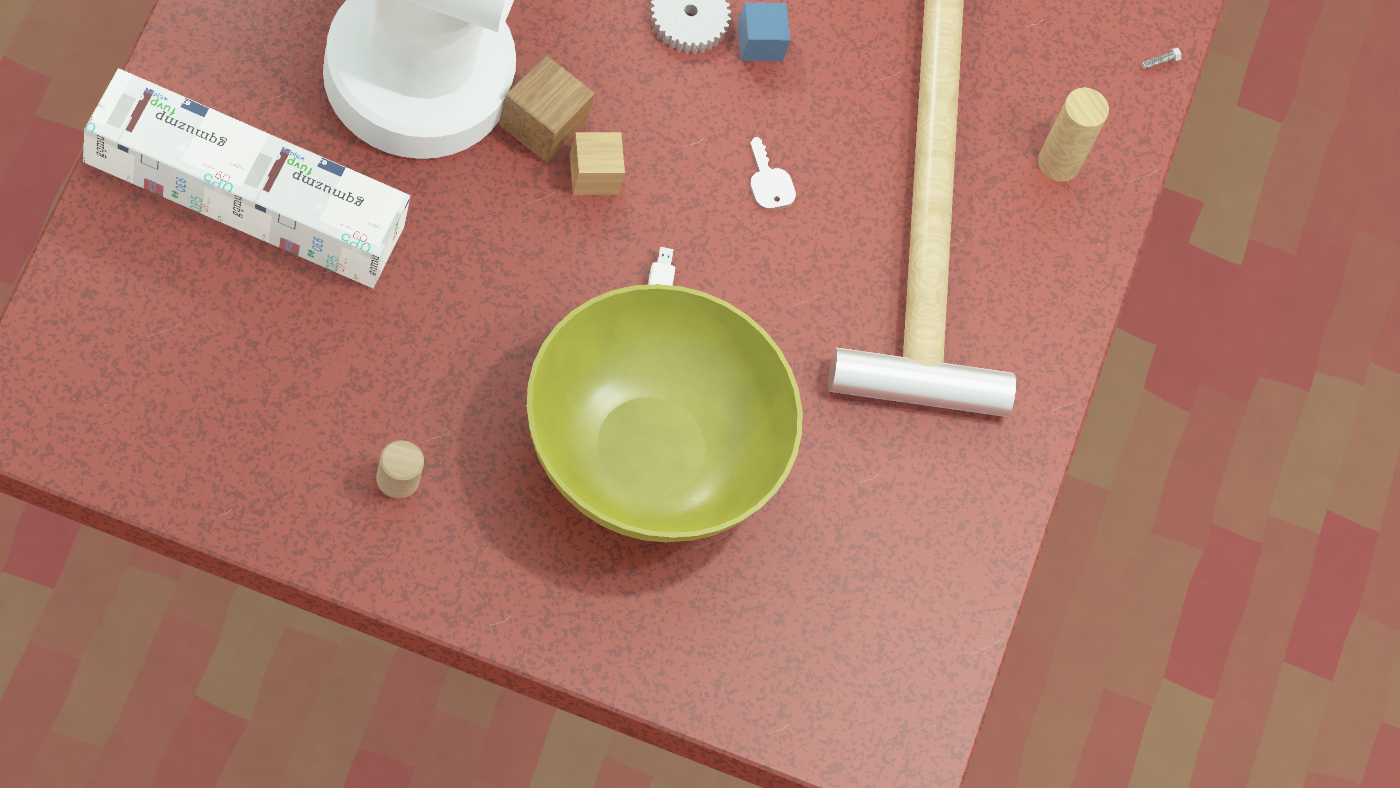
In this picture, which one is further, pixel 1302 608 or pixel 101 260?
pixel 1302 608

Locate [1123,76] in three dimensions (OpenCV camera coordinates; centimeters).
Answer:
(27.0, -20.2, 251.6)

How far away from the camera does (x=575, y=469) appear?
7.627 ft

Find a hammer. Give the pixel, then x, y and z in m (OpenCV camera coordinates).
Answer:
(929, 254), at (0.140, -0.085, 2.409)

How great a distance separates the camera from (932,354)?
7.808 feet

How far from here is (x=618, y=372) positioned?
7.735 ft

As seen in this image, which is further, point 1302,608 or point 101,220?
point 1302,608

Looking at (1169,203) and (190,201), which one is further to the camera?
(1169,203)

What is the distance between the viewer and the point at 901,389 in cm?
237.1

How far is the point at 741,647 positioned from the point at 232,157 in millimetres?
419

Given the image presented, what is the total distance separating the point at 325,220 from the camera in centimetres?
233.2

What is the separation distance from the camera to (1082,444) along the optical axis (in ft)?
10.847

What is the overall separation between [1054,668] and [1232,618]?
0.533 feet

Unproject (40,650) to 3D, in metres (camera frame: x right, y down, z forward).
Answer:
(-0.515, 0.200, 3.080)

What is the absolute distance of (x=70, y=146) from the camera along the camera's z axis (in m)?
3.272

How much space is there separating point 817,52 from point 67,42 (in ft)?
3.369

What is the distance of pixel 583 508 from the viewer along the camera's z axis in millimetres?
2266

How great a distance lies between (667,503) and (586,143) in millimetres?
233
